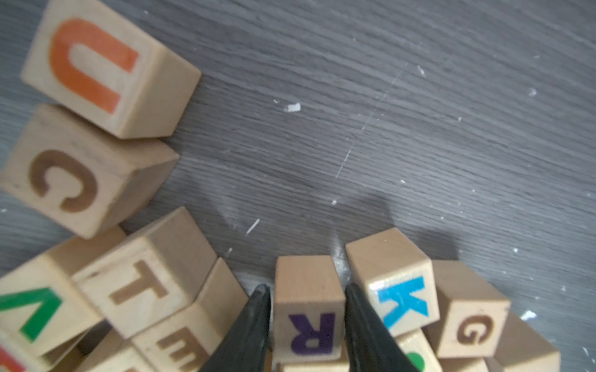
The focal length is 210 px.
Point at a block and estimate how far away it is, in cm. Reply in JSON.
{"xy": [146, 279], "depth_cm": 7.1}
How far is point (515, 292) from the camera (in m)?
0.128
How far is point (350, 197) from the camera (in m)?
0.104
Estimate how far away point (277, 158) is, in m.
0.096
